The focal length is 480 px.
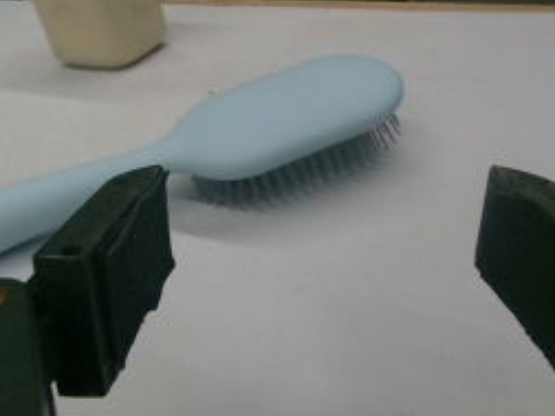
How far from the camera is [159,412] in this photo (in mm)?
155

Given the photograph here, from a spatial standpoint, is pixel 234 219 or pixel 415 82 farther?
pixel 415 82

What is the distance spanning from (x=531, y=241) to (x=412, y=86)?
0.822 feet

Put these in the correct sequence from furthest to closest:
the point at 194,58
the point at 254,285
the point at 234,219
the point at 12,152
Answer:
the point at 194,58 → the point at 12,152 → the point at 234,219 → the point at 254,285

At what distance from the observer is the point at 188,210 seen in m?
0.233

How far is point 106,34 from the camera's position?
364 millimetres

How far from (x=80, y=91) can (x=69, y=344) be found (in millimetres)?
330

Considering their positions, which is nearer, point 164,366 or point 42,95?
point 164,366

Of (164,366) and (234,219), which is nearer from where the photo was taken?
(164,366)

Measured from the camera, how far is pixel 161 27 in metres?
0.409

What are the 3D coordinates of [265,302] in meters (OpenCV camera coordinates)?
(-0.005, 0.036, 0.184)

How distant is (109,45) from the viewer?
37.0 centimetres

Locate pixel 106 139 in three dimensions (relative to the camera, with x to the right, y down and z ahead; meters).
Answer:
(-0.106, -0.043, 0.297)

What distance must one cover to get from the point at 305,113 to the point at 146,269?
142 mm

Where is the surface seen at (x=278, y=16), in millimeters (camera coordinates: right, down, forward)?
(1, -188, 461)

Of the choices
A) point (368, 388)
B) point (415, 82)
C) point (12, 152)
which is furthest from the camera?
point (415, 82)

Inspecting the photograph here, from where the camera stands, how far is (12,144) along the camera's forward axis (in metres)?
0.305

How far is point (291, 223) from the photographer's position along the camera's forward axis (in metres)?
0.218

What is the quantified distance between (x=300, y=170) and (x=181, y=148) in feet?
0.212

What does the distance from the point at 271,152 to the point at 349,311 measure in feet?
0.248

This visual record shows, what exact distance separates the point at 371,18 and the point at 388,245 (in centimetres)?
30.2

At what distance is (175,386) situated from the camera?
6.35 inches

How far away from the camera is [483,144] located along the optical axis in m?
0.253
